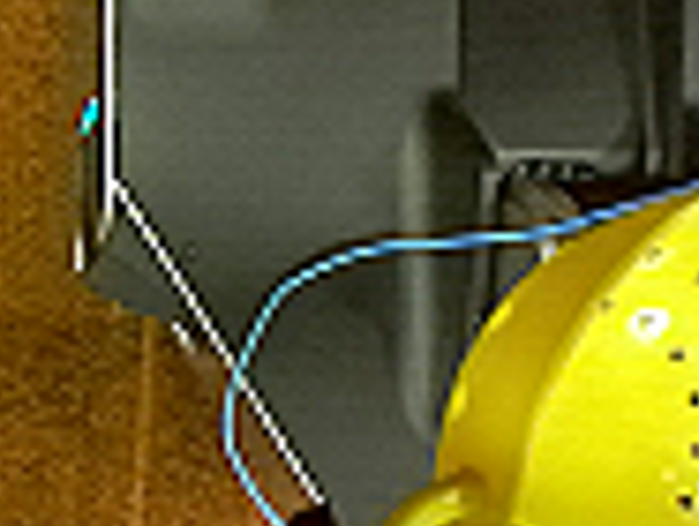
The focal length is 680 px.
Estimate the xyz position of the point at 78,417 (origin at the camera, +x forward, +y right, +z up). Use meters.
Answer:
(0.704, -0.289, -0.165)

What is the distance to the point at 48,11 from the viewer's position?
621mm

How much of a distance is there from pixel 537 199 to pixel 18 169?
492 mm

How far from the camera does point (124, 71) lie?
1.257ft

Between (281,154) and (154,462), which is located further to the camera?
(154,462)

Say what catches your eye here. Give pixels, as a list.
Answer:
- yellow perforated bowl (695, 394)

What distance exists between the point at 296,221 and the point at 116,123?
12.2 centimetres

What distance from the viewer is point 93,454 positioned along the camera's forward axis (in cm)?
71.8

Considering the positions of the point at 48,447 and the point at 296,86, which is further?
the point at 48,447

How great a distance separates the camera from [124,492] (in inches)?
29.08

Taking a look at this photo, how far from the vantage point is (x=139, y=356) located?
71.4 cm

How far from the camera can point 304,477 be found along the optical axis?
0.43m

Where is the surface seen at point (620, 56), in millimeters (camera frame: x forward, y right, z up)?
(556, 209, 162)

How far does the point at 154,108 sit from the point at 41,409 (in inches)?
17.33

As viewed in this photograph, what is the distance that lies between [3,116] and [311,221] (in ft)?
1.27

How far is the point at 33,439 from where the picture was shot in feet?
2.27

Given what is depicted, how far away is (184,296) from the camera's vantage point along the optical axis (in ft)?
1.31

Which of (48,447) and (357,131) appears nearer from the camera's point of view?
(357,131)
